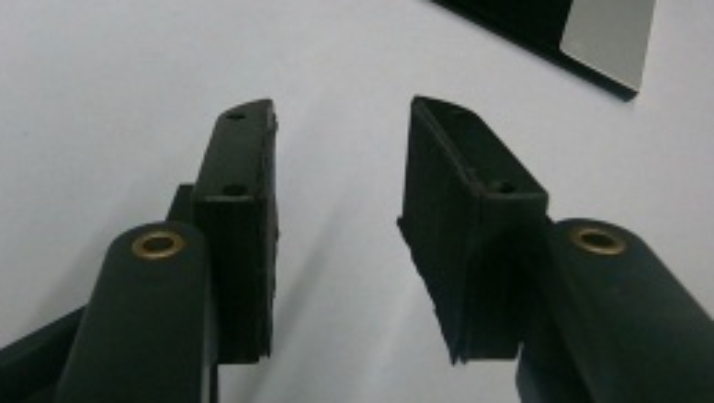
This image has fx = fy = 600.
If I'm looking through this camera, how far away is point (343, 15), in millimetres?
~184 mm
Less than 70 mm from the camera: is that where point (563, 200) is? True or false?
False
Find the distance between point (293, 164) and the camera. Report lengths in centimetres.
~15.4 cm
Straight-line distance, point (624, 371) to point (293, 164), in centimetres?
~10.8 cm
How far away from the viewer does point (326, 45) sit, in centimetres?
~17.6 cm
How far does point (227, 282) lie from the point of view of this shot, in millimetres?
~83 mm
